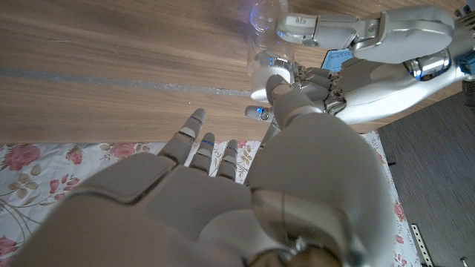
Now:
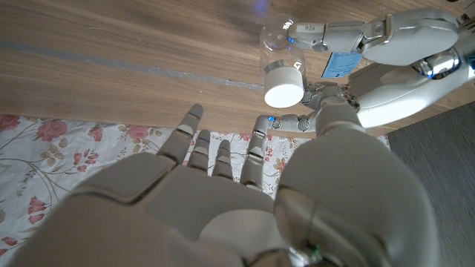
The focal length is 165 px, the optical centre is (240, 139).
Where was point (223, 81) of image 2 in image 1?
[213, 91]
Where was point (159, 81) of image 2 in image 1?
[143, 95]
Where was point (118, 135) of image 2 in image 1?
[101, 155]
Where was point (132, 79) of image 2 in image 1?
[111, 95]
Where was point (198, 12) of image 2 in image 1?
[181, 18]
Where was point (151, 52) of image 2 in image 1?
[131, 64]
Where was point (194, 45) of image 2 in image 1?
[180, 54]
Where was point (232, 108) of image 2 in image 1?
[224, 117]
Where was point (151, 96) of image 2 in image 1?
[134, 112]
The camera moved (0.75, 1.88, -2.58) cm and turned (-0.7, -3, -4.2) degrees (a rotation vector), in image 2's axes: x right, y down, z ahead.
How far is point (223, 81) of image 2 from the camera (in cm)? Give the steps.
Same point in image 1: (213, 91)
Lens distortion: small, but non-square pixels can throw off triangulation
Depth by eye ≈ 37.5 cm
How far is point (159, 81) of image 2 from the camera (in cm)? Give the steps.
Same point in image 1: (143, 95)
Lens distortion: small, but non-square pixels can throw off triangulation
Depth by eye ≈ 35.9 cm
